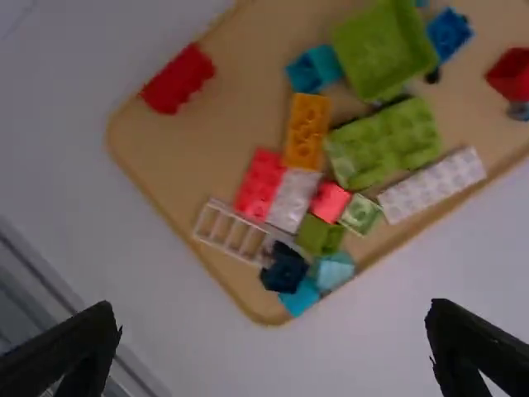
Measured at the fingertips, my distance to the wood tray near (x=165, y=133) is 25.9 centimeters.
The fingertips would draw level with the red brick near (x=178, y=78) after a forward move of 22.0 centimeters.
The horizontal offset in the image from the tool tip to the long white brick near (x=431, y=184) is 14.8 centimeters to the right.
The distance from the fingertips to the orange brick near (x=306, y=131) is 21.3 centimeters.
